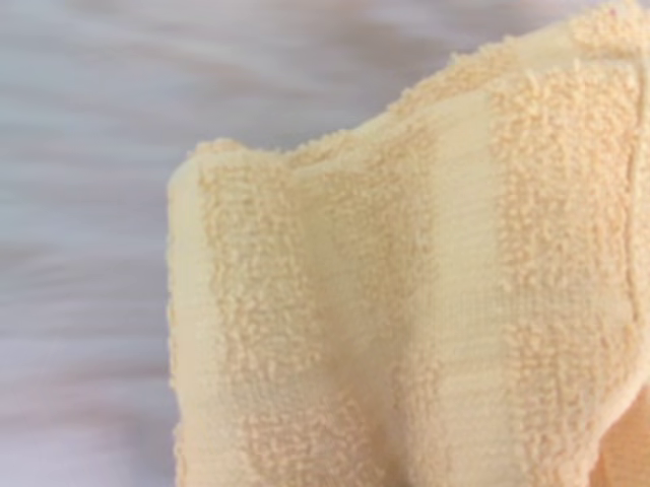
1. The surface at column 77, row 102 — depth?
5.4 inches
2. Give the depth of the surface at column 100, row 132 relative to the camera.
5.4 inches
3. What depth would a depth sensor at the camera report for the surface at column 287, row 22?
5.9 inches
